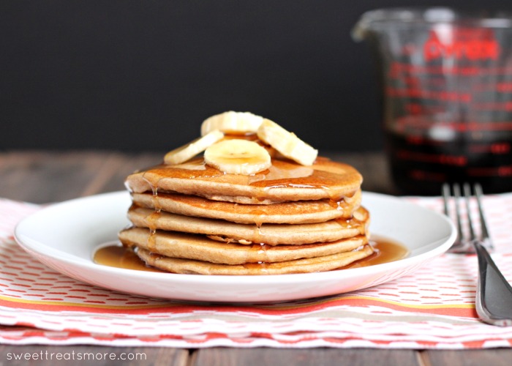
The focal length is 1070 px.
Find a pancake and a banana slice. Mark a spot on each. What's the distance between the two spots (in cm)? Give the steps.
Pancake: pixel (229, 249), depth ≈ 48.5 cm
Banana slice: pixel (238, 157), depth ≈ 51.3 cm
Difference in the image plane ≈ 4.3 cm
Depth difference = 51.3 - 48.5 = 2.8 cm
Distance = √(difference in the image plane² + depth difference²) = √(4.3² + 2.8²) = 5.1 cm
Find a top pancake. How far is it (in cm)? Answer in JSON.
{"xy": [255, 184], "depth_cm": 49.1}
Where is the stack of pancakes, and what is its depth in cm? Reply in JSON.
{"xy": [249, 217], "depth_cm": 48.5}
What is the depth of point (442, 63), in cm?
71.4
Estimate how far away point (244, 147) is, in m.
0.520
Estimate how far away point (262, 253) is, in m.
0.486
